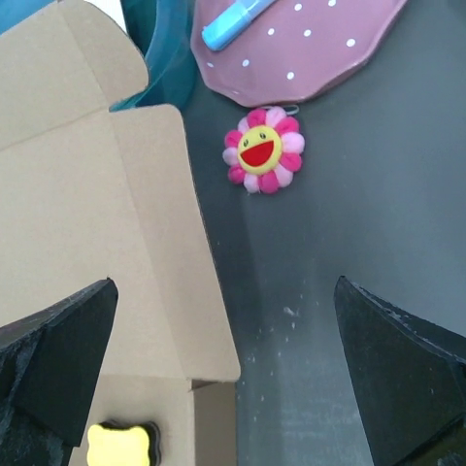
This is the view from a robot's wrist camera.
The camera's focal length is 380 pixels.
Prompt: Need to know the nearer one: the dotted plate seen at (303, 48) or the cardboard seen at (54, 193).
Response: cardboard

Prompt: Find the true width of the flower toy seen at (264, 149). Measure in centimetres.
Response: 7.0

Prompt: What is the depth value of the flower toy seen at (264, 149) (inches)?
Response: 12.1

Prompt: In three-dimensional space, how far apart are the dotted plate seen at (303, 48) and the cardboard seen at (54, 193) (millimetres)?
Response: 229

